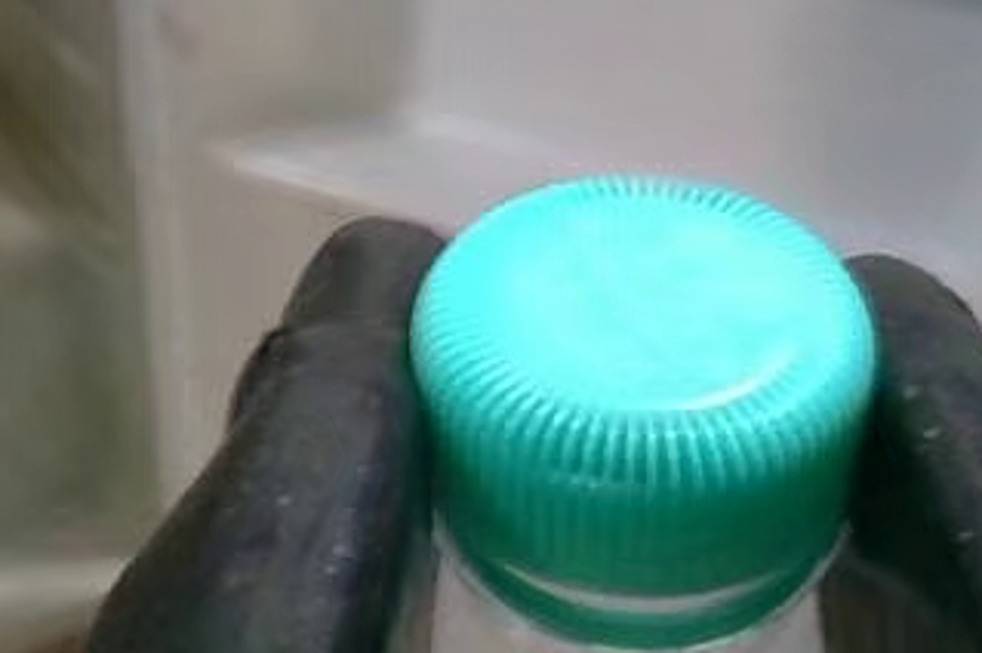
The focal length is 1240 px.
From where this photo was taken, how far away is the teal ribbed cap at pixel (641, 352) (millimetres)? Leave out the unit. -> 77
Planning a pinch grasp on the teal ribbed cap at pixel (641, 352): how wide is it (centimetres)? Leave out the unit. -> 2.7
